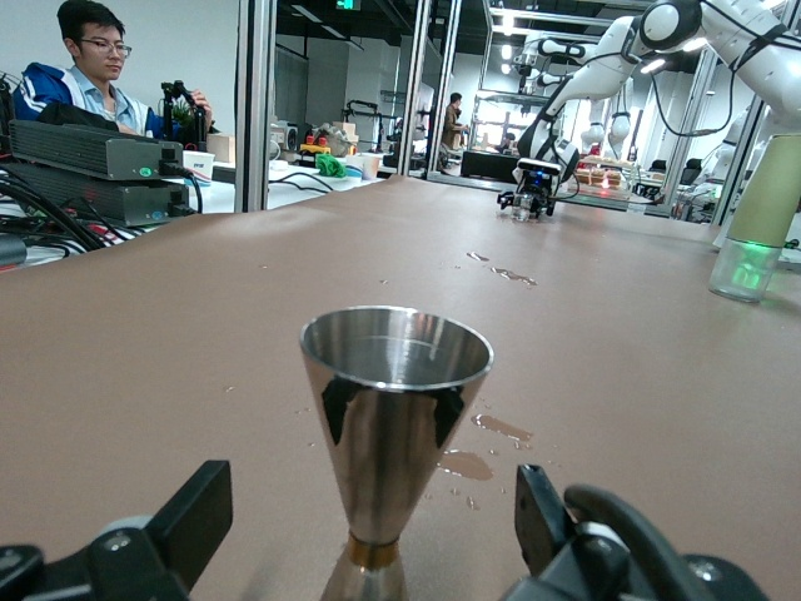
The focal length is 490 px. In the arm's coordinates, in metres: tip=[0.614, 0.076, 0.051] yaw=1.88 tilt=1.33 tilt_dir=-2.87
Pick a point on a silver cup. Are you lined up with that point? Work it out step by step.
Silver cup: at (396, 374)
Where the gripper would land if lowered straight down: (373, 489)
Offset right in the picture ≈ 0.003 m
Offset up in the picture ≈ -0.010 m (measured in the arm's xy plane; from this camera angle, the point appears above the landing spot)
Picture right, in the arm's axes = (cos(yaw), sin(yaw)) = (cos(1.88), sin(1.88)) = (-0.304, 0.953)
Picture up, in the arm's axes = (-sin(yaw), cos(yaw)) = (-0.953, -0.304)
Move = offset right × picture right + offset up × picture up = 0.003 × (-0.304, 0.953) + (-0.010) × (-0.953, -0.304) = (0.009, 0.006) m
Target = tip + move = (0.614, 0.076) + (0.009, 0.006) = (0.623, 0.082) m
Length of the move = √(0.009² + 0.006²) = 0.011 m
Lined up (within 0.02 m)? 0.011 < 0.02, so yes
